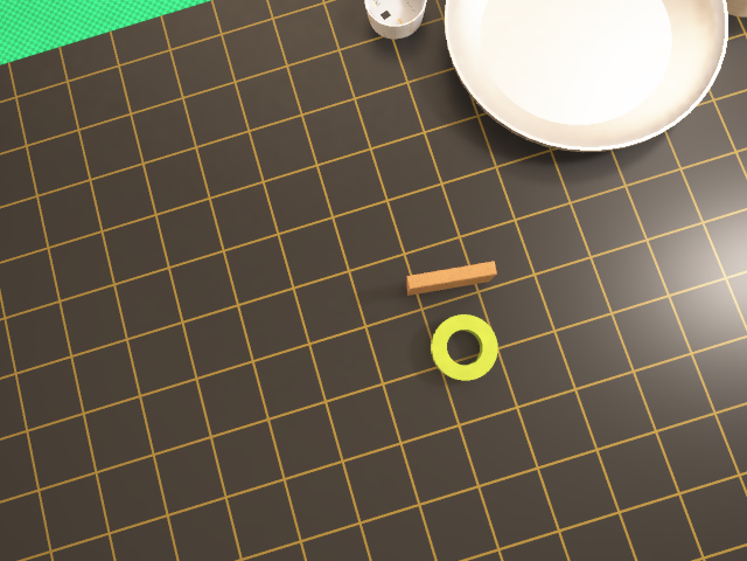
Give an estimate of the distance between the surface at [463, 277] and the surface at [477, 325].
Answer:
2 inches
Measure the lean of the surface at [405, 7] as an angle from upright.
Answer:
90°
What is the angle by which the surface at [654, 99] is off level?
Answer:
20°
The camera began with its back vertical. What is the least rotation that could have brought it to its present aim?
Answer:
81°
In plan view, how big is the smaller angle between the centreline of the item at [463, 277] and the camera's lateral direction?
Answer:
9°
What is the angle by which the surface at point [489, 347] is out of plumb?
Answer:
89°
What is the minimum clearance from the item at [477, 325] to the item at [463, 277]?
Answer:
1 inch
